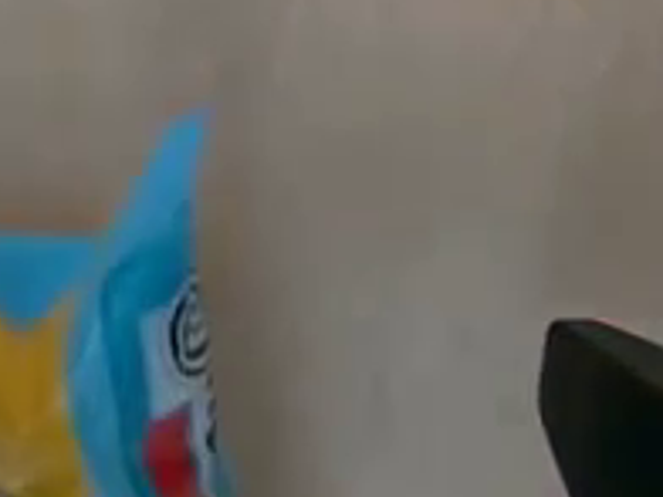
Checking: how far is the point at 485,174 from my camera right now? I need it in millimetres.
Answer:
123 mm
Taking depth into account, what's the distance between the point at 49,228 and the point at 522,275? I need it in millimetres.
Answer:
55 mm
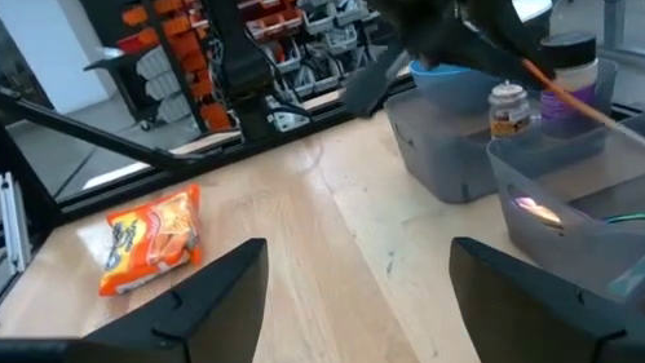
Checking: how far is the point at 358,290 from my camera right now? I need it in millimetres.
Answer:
345 mm
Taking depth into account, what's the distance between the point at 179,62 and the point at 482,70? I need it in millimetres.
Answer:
2499 mm
